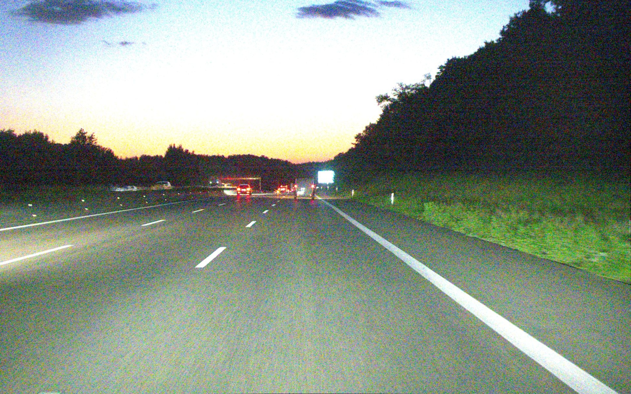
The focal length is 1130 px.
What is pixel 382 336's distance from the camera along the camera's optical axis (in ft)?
36.8

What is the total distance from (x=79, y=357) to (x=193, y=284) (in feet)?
22.9

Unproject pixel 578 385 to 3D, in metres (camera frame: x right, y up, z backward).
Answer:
(2.03, -1.47, -8.65)

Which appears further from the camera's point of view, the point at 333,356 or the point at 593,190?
the point at 593,190

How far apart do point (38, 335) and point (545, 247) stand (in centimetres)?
1515

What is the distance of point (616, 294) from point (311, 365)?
26.2 ft

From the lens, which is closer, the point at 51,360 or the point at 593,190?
the point at 51,360

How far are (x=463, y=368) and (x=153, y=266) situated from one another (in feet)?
35.6

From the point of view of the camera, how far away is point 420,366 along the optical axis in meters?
9.38

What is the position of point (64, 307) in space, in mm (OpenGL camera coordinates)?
(-2940, -1346, -13307)

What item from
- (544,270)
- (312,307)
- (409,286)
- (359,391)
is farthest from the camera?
(544,270)

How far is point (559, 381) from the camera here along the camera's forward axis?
8807 millimetres

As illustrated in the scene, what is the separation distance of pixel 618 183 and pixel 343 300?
25.6 meters

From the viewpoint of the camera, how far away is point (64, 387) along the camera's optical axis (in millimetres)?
8238

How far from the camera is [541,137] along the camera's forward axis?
66241 mm

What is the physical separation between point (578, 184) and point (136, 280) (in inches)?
1141

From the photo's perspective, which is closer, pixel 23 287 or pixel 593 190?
pixel 23 287

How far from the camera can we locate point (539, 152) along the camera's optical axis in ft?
198

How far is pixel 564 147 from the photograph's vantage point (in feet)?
177

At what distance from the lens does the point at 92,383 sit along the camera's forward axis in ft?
27.4

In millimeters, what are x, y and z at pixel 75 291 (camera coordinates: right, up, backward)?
(-3221, -1318, -15225)

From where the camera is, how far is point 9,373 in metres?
8.83

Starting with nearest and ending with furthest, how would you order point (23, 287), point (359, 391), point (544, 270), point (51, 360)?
point (359, 391) → point (51, 360) → point (23, 287) → point (544, 270)
